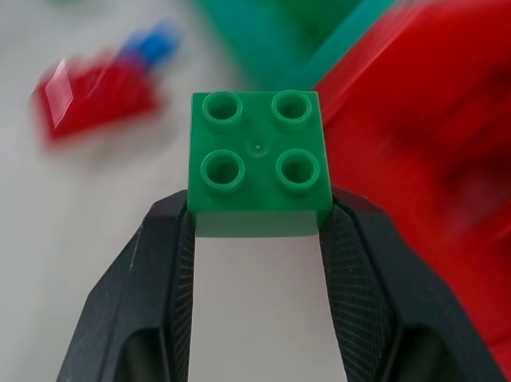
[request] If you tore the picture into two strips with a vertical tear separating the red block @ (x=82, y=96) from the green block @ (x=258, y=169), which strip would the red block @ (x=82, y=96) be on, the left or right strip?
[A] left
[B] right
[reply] [A] left
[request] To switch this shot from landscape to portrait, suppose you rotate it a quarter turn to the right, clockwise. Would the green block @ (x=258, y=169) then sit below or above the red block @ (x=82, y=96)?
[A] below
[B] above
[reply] [A] below
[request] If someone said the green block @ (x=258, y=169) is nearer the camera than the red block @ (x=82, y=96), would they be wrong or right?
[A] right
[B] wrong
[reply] [A] right
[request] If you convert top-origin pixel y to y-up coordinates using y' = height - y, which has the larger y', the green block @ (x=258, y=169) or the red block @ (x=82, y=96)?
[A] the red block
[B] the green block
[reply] [A] the red block
